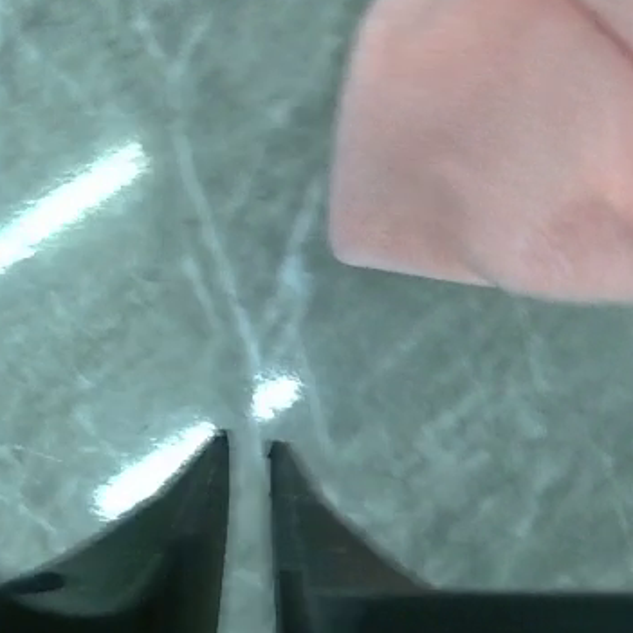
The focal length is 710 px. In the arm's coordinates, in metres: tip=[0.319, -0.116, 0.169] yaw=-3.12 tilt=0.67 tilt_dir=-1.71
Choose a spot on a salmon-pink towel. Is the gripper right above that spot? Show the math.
Salmon-pink towel: at (610, 118)
Spot straight below the gripper: (221, 328)
Gap right in the image ≈ 0.159 m
Gap up in the image ≈ 0.088 m
Image right, in the arm's axes = (cos(yaw), sin(yaw)) = (cos(-3.12), sin(-3.12)) = (-1.000, -0.022)
Image up, in the arm's axes = (-sin(yaw), cos(yaw)) = (0.022, -1.000)
Move = gap right * image right + gap up * image up = 0.159 * (-1.000, -0.022) + 0.088 * (0.022, -1.000) = (-0.157, -0.091) m
Target = tip + move = (0.319, -0.116) + (-0.157, -0.091) = (0.162, -0.207) m
Distance to move = sqrt((-0.157)^2 + (-0.091)^2) = 0.181 m
Lined up (within 0.02 m)? 0.181 >= 0.02, so no
